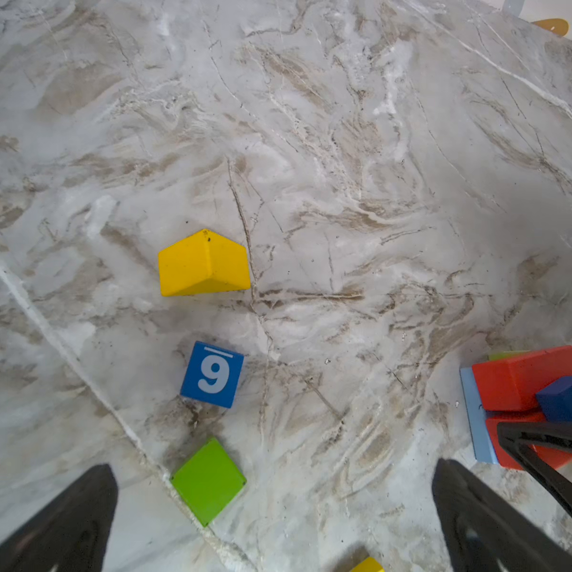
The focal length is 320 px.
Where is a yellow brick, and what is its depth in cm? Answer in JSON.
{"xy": [204, 263], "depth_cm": 18.7}
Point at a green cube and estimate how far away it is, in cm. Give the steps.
Location: (208, 481)
Endpoints: (188, 460), (229, 502)
Apparent size = √((229 - 188)² + (502 - 460)²) = 59 px
True size ≈ 3.0 cm
Depth = focal length × true size / apparent size = 320 × 3.0 / 59 = 16.3 cm
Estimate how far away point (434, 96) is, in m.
0.317
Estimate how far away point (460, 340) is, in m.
0.251
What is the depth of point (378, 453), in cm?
21.2
